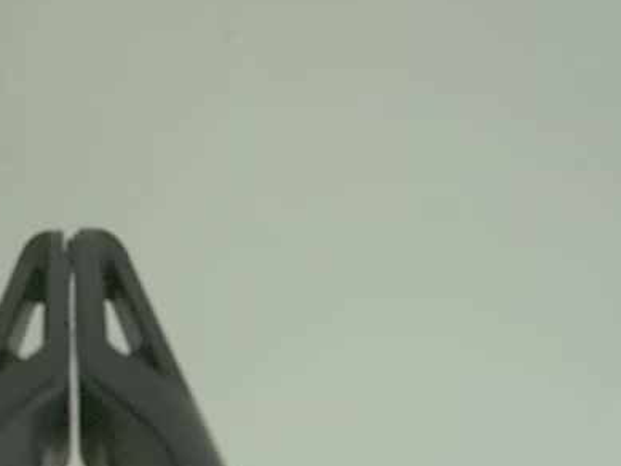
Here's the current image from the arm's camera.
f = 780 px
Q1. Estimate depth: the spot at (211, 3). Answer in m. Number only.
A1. 0.548

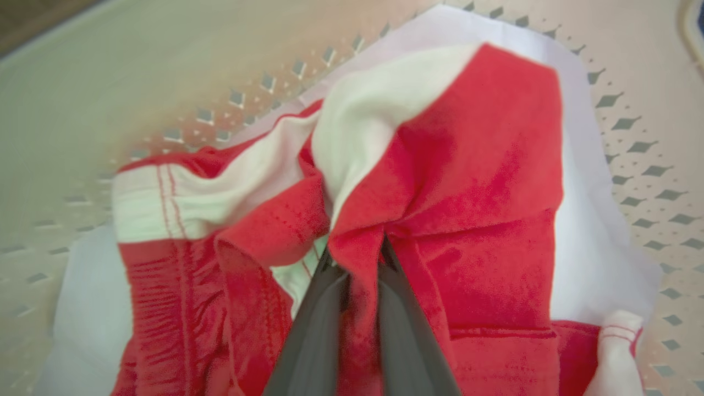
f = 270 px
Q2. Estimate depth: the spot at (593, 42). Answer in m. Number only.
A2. 0.104

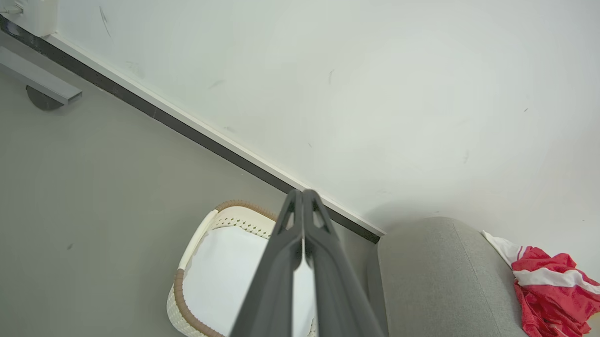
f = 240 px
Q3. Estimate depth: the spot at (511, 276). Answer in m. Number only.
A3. 0.529

